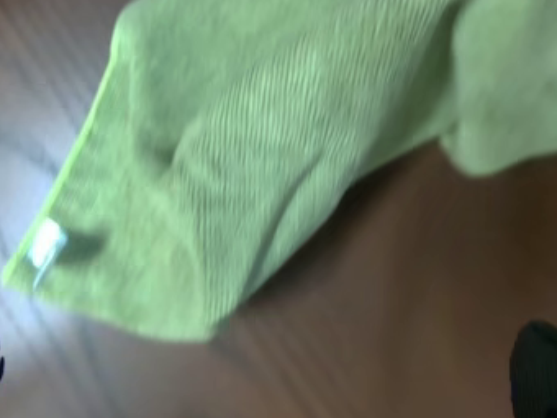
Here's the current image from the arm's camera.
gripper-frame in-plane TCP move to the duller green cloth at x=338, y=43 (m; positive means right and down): [+0.029, -0.034]
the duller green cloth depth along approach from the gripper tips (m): 0.110
